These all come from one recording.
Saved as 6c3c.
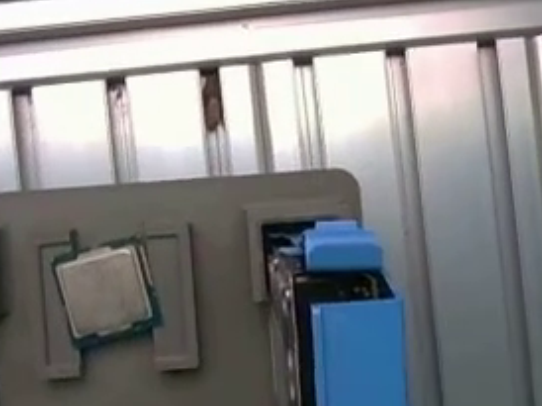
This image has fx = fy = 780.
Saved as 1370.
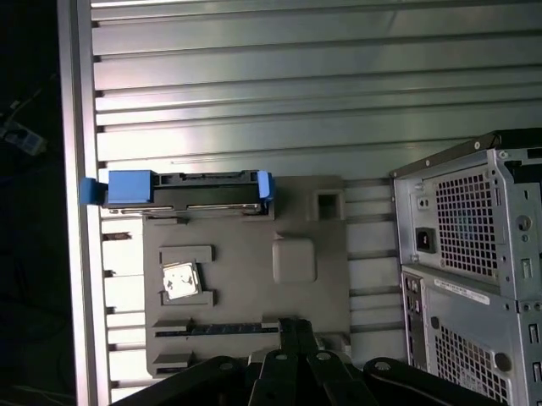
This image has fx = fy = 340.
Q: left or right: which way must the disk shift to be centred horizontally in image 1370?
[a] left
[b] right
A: b
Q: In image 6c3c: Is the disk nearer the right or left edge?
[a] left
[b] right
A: b
